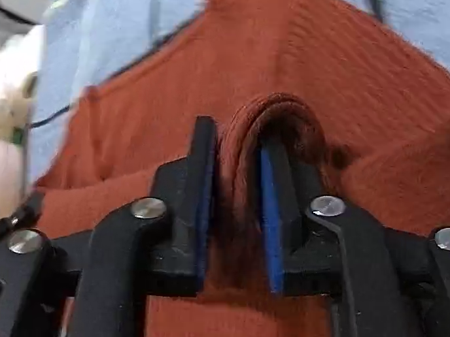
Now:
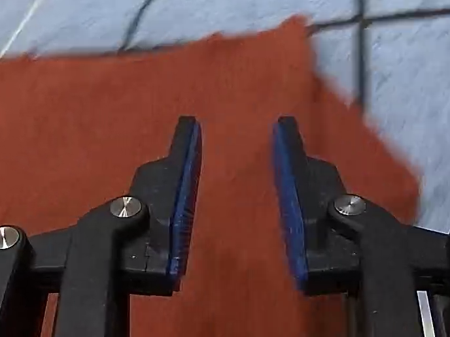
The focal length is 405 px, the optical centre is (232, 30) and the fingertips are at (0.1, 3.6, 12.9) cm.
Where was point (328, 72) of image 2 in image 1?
out of view
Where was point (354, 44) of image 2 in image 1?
out of view
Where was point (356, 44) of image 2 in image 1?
out of view
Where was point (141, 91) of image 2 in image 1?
[176, 83]
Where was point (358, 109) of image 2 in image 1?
[373, 14]
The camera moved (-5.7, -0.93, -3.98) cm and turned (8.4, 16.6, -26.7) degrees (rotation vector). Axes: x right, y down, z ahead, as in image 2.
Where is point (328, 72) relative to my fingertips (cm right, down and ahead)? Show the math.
Match in image 1: out of view, so can't triangulate
Depth by eye ≈ 20.5 cm
Right of the camera ≈ 5.0 cm
Down from the camera ≈ 2.2 cm
Offset = (right, down, depth) − fingertips = (5.0, 2.2, 20.5) − (0.1, 3.6, 12.9) = (4.9, -1.4, 7.6) cm
Would closing now pinch that exact spot? no
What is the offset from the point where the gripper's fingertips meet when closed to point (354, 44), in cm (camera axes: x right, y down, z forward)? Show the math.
Match in image 1: out of view, so can't triangulate
Depth by eye ≈ 21.0 cm
Right of the camera ≈ 6.5 cm
Down from the camera ≈ 0.8 cm
Offset = (right, down, depth) − fingertips = (6.5, 0.8, 21.0) − (0.1, 3.6, 12.9) = (6.4, -2.8, 8.1) cm
Would closing now pinch that exact spot? no
